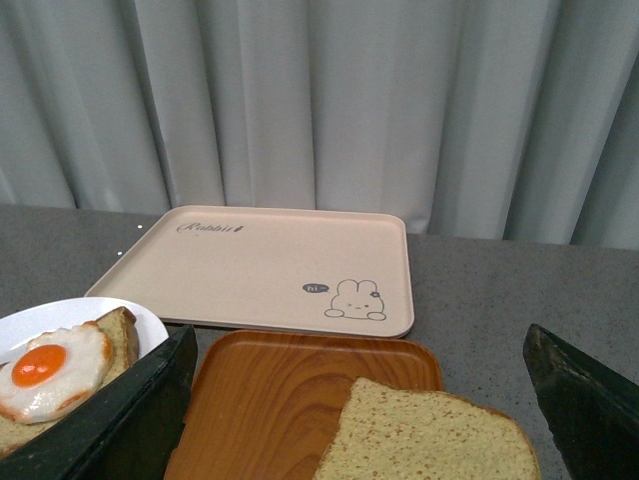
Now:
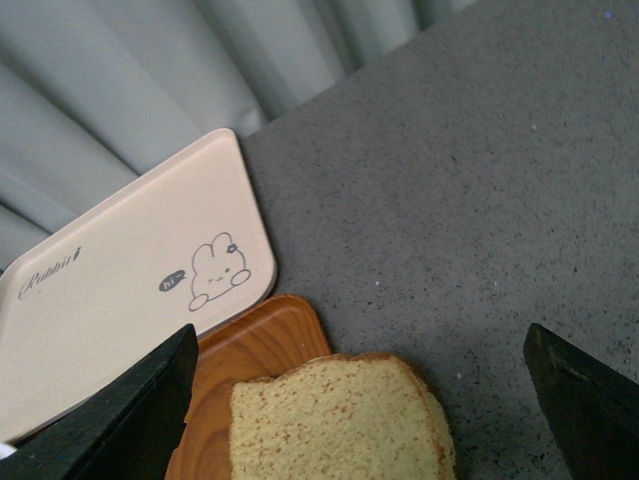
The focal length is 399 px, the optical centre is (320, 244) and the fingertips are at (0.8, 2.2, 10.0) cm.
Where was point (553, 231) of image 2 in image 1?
out of view
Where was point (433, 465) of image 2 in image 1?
out of view
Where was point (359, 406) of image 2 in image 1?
[474, 438]
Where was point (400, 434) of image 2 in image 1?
[506, 471]
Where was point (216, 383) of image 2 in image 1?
[331, 372]
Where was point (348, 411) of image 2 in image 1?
[463, 437]
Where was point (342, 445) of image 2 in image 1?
[450, 456]
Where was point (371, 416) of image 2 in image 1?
[482, 448]
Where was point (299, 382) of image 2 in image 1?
[422, 400]
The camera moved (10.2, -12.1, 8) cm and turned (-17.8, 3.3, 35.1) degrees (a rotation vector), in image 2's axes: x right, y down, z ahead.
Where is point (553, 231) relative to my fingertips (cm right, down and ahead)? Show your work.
In image 1: out of view, so can't triangulate
Depth by eye ≈ 26.1 cm
Right of the camera ≈ 15.4 cm
Down from the camera ≈ -0.9 cm
From the fingertips = (right, down, depth) - fingertips = (15.4, -0.9, 26.1) - (0.8, 2.2, 10.0) = (14.6, -3.1, 16.1) cm
Between the fingers? no
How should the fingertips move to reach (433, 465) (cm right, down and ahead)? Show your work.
In image 1: out of view, so can't triangulate
Depth by eye ≈ 18.8 cm
Right of the camera = (x - centre x) × depth / focal length = (433 - 320) × 18.8 / 399 = 5.3 cm
Down from the camera = (y - centre y) × depth / focal length = (465 - 244) × 18.8 / 399 = 10.4 cm
From the fingertips = (right, down, depth) - fingertips = (5.3, 10.4, 18.8) - (0.8, 2.2, 10.0) = (4.5, 8.2, 8.8) cm
Between the fingers? no
